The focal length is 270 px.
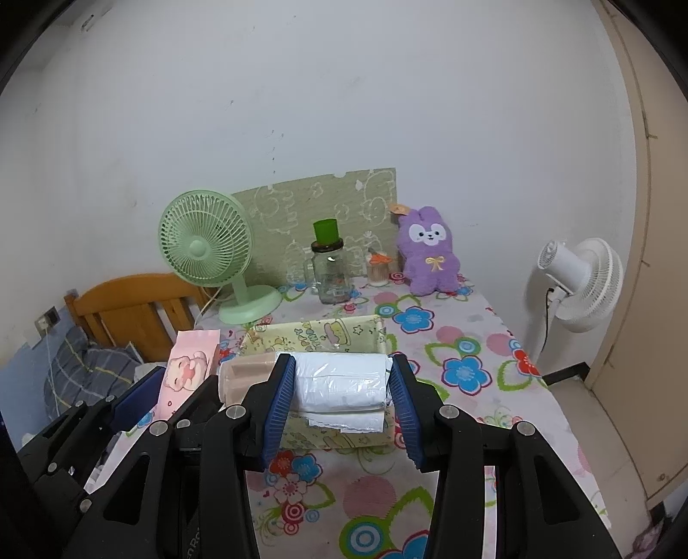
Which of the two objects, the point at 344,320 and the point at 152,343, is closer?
the point at 344,320

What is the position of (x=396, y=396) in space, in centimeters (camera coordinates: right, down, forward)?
(2.2, 4.1, 9.9)

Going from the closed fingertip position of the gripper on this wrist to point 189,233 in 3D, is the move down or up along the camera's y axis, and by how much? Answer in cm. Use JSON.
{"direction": "up", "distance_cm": 15.6}

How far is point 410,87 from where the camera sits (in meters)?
0.493

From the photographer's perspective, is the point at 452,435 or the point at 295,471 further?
the point at 295,471

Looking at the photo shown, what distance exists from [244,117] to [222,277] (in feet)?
1.377

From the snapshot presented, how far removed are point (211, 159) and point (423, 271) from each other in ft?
2.029

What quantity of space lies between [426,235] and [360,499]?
538mm

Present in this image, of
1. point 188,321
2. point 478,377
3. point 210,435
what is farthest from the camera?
point 188,321

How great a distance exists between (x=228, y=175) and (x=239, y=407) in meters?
0.693

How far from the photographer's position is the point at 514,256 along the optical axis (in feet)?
2.281

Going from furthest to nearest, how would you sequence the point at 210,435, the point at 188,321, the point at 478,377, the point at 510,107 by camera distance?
the point at 188,321 → the point at 510,107 → the point at 478,377 → the point at 210,435

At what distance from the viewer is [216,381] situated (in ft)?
0.420

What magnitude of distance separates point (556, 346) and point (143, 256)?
1.691 meters

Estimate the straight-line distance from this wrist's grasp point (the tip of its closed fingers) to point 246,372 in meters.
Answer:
0.054

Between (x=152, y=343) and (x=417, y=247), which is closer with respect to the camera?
(x=417, y=247)

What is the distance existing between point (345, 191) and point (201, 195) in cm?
35.2

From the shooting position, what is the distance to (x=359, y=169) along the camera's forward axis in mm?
607

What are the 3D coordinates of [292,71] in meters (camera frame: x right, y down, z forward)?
(-0.123, -0.558, 0.477)

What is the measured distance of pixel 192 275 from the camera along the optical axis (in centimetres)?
49.8

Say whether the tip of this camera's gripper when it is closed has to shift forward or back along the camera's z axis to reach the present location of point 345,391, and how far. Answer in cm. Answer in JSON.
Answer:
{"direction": "back", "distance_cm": 2.4}

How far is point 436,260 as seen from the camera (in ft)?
1.862

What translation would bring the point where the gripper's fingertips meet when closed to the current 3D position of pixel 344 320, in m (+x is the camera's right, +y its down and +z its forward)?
(0.002, 0.000, 0.243)

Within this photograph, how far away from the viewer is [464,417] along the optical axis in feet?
0.233

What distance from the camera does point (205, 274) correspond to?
496 millimetres

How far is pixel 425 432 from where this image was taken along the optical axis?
69mm

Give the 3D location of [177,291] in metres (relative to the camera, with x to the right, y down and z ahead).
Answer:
(-0.526, -0.009, 0.731)
